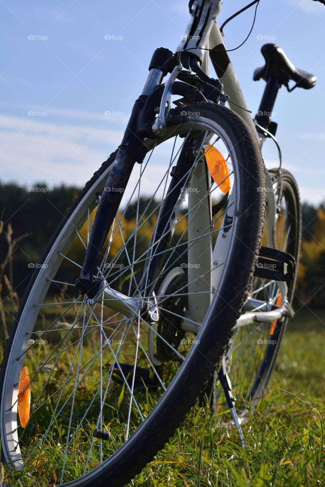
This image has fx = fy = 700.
How far is it from the rear wheel near (265,336) over to the kickstand near (230,399)? Answer in metres. Tell me briefly.
Answer: About 0.42 meters, straight-line.
How far is it from the suspension fork near (112,199) over to the spoke near (74,397)? Answer in metres. Tell me briefly.
Answer: About 0.35 meters, straight-line.
How far is it from the point at (244,205) over to the bicycle seat near (282,69)? Answer in metres. Tell me briefly.
Answer: About 0.75 meters, straight-line.
How far is it from the point at (62,245) over to the point at (241,228)? Answer in metres. Tell me briefly.
Answer: About 0.43 meters, straight-line.
what depth is the bicycle seat at
Answer in metres. Tell me briefly.
Answer: Around 1.65 meters.
Please report the distance between the lens and the kickstand. Answer in metres. Tell me briefly.
Answer: The kickstand sits about 1.41 meters away.
Depth-wise, how much farther is the rear wheel near (265,336) than the spoke near (74,397)? Answer in metres. Tell me briefly.
Answer: Roughly 0.60 meters.
